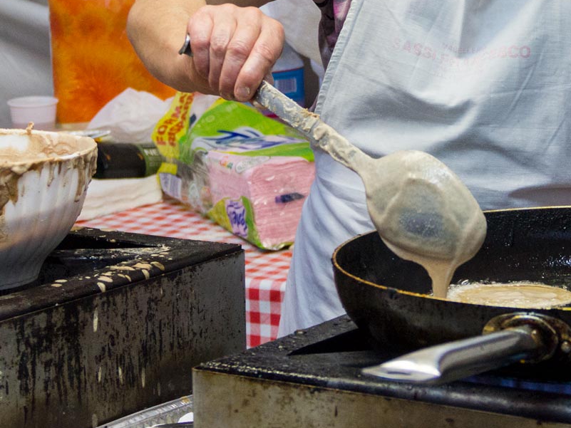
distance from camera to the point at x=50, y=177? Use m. About 1.516 m
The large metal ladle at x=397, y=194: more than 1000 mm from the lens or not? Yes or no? Yes
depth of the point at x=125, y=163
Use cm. About 192.0 cm
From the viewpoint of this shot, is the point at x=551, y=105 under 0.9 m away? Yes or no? No
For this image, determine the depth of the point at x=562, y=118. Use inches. About 72.2 in
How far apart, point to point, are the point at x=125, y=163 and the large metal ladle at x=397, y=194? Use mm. About 576 mm
